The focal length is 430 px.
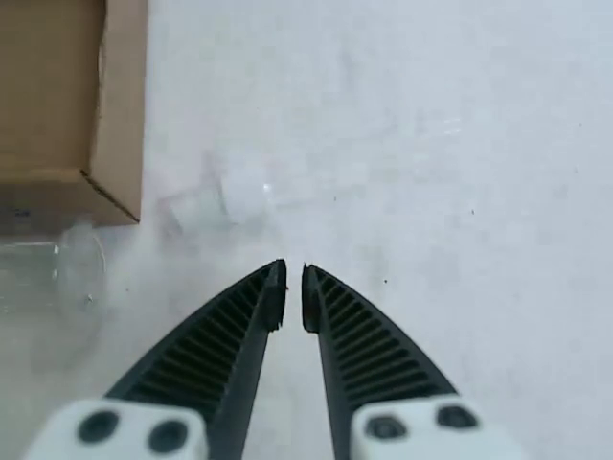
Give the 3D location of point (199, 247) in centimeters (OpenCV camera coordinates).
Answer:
(-5.7, 0.9, 21.4)

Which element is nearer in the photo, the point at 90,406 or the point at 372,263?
the point at 90,406

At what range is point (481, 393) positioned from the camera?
8.34 inches

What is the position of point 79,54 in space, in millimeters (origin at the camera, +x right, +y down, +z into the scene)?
(-125, -93, 229)

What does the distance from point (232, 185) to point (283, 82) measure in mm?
69

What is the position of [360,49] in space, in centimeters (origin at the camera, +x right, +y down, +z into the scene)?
(2.7, -10.7, 25.6)

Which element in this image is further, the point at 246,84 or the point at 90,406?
the point at 246,84

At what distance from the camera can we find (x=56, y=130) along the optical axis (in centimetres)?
21.4

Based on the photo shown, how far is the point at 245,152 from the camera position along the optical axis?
230 millimetres

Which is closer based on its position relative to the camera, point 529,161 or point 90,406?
point 90,406

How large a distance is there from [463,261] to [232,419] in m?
0.167

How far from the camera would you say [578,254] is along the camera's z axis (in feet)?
0.763

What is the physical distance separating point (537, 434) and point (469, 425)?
0.166m

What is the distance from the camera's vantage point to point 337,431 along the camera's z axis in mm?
90

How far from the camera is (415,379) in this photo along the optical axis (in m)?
0.090

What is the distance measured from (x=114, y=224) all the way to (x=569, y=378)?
240 millimetres

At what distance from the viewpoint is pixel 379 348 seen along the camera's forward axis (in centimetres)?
10.0

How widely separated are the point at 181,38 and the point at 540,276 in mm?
238

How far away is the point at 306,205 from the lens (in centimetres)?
22.5

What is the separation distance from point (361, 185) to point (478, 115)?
83 mm

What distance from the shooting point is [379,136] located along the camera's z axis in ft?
0.789
